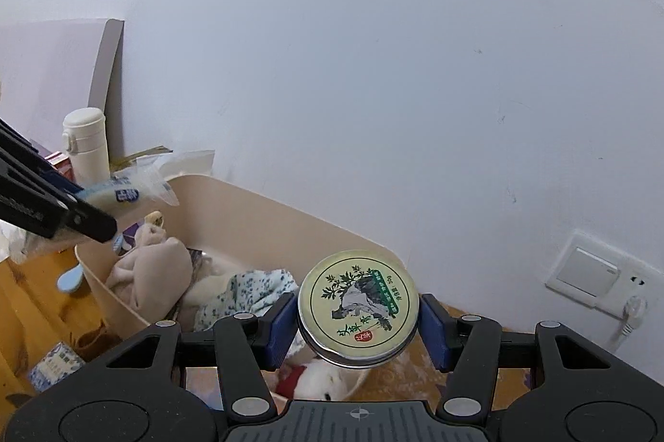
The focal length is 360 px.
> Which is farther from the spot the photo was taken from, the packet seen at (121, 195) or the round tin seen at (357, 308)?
The packet.
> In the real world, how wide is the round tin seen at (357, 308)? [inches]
1.8 in.
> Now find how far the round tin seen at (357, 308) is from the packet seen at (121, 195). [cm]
17.5 cm.
